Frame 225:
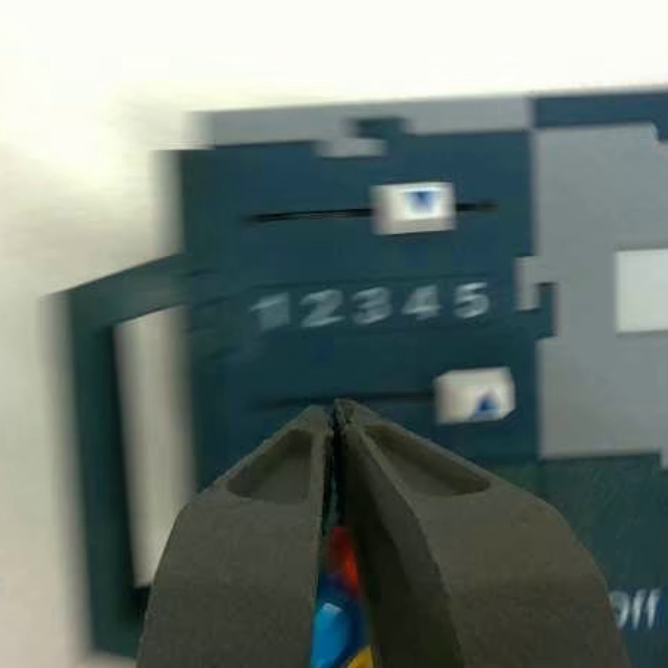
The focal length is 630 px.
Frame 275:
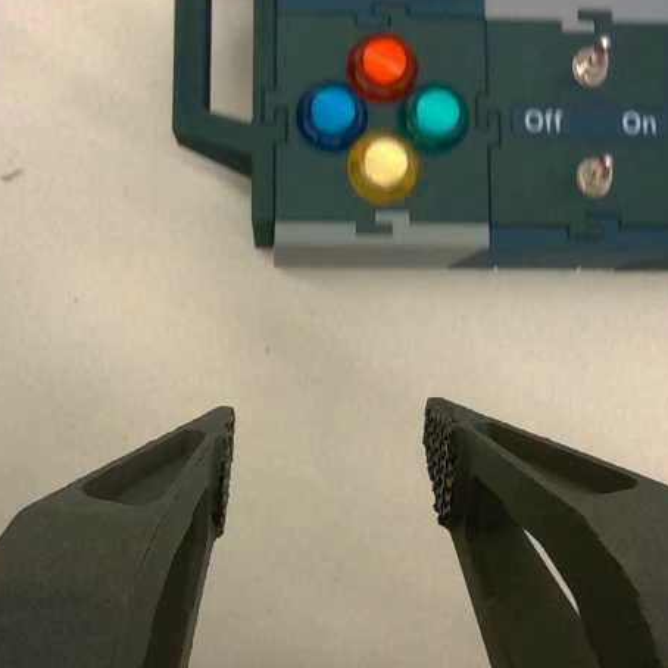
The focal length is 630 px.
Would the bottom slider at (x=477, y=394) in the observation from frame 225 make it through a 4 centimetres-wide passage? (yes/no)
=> yes
